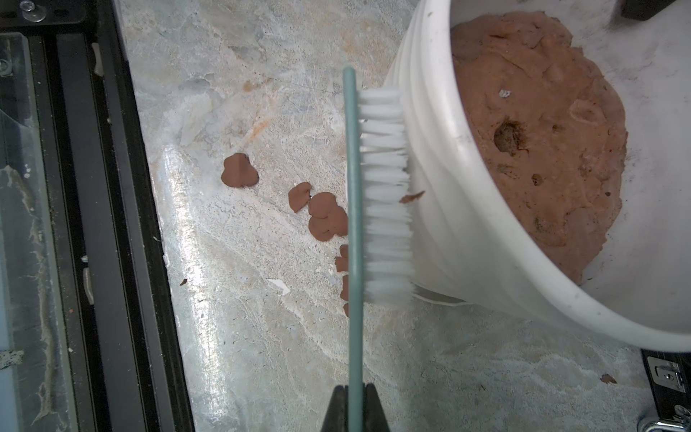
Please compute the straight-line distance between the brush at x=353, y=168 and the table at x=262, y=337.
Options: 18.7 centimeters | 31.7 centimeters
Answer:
18.7 centimeters
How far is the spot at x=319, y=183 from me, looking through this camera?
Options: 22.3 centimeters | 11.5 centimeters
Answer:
22.3 centimeters
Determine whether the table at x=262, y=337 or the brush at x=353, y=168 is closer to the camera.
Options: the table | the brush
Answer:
the brush
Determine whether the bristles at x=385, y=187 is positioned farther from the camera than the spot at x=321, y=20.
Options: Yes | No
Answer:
No
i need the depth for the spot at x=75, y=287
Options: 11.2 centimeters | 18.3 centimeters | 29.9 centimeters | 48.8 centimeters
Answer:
18.3 centimeters
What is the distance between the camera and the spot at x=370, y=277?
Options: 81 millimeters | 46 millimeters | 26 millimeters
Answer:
81 millimeters
